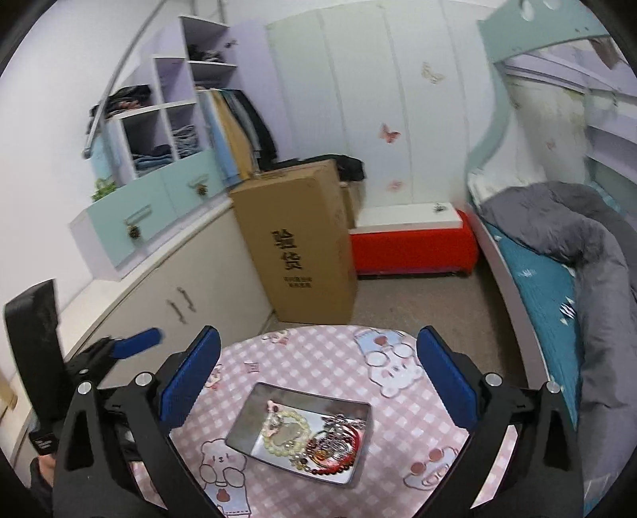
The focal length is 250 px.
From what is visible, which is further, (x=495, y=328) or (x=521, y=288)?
(x=495, y=328)

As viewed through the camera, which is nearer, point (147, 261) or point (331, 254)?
point (147, 261)

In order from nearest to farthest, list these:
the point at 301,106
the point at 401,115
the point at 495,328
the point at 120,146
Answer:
the point at 120,146 < the point at 495,328 < the point at 401,115 < the point at 301,106

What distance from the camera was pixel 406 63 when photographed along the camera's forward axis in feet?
3.450

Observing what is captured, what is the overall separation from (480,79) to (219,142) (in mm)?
1579

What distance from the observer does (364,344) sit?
14.20 inches

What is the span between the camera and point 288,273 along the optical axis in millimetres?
1235

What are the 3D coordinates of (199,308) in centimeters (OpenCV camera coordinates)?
(-48.1, 19.7, 90.9)

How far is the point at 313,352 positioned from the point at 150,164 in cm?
94.7

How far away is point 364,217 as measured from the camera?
1522 millimetres

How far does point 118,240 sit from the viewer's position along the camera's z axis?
0.658 m

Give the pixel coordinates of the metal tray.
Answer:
(254,418)

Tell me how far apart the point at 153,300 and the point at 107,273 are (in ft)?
0.846

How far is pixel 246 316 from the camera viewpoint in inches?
47.46

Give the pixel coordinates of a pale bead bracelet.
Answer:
(284, 432)

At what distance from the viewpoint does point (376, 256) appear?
1.443 m

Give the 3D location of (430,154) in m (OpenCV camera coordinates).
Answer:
(0.711, -0.668, 1.339)

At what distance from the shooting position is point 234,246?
1136mm

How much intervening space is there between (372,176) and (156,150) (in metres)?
1.285
